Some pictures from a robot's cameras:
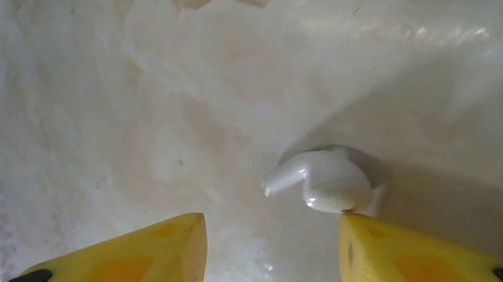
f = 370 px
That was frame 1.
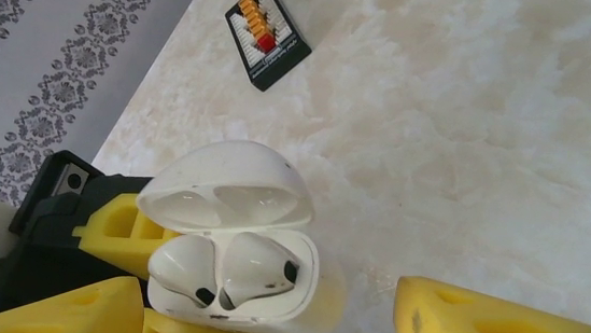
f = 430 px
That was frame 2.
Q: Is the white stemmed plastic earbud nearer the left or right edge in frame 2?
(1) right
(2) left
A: 2
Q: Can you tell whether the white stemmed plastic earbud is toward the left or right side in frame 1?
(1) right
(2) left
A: 1
